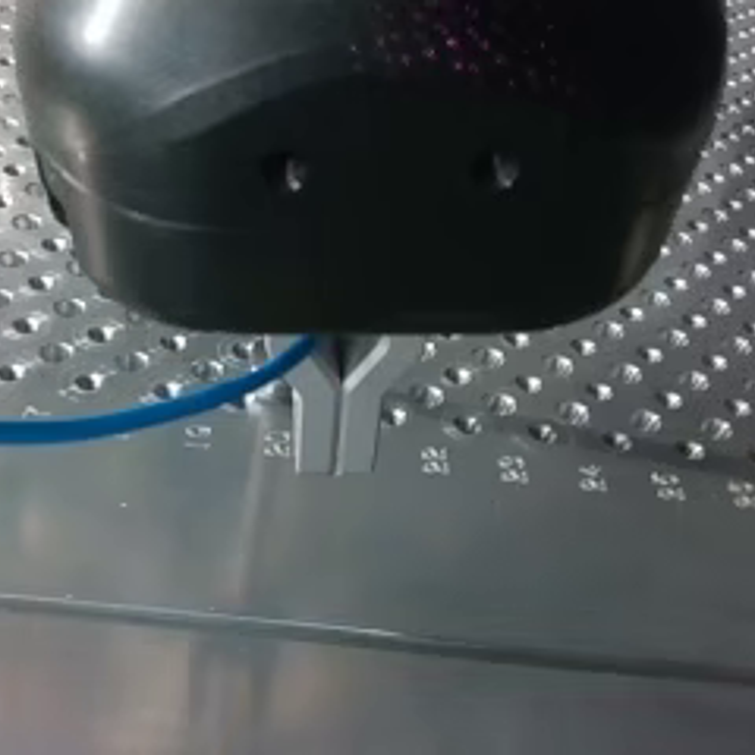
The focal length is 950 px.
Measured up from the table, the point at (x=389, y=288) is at 12 centimeters.
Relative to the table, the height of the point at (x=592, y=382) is 0 centimeters.
